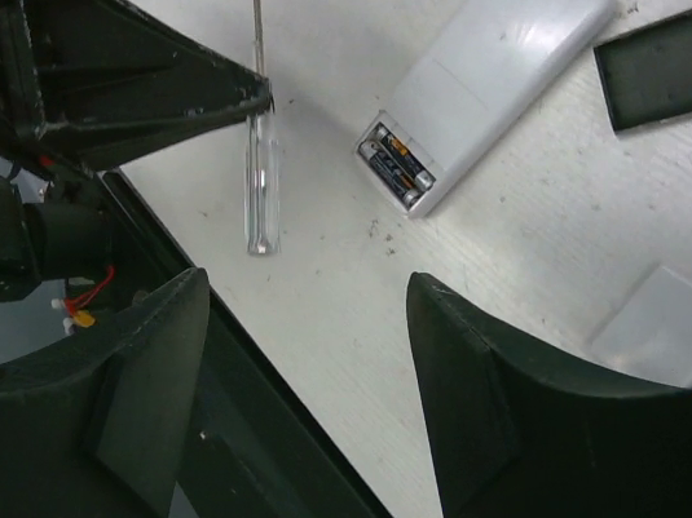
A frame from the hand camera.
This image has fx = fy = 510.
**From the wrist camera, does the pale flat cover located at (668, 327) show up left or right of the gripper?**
right

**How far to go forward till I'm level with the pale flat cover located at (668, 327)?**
13 mm

